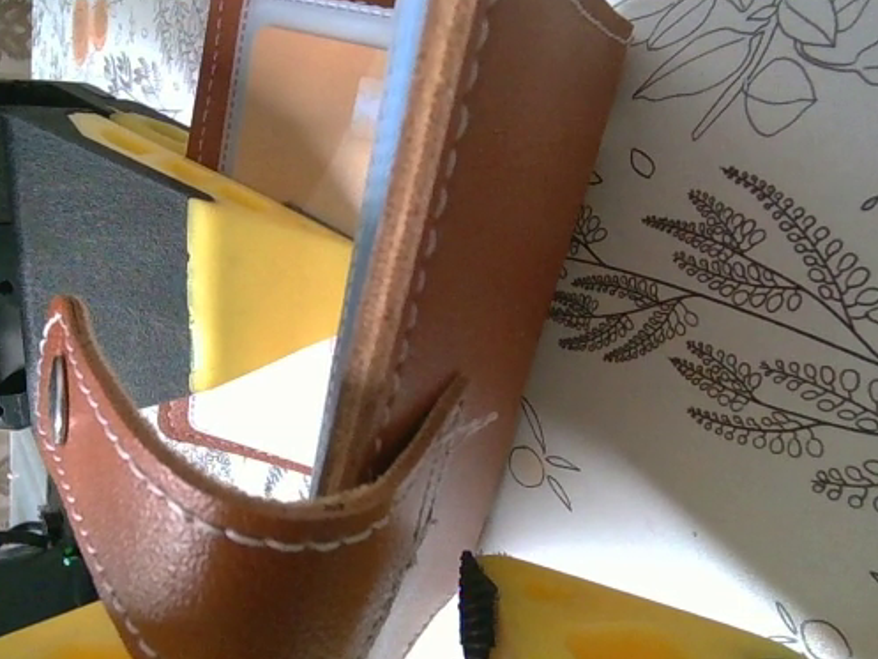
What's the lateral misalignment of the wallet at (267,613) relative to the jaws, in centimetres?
Left by 0.7 cm
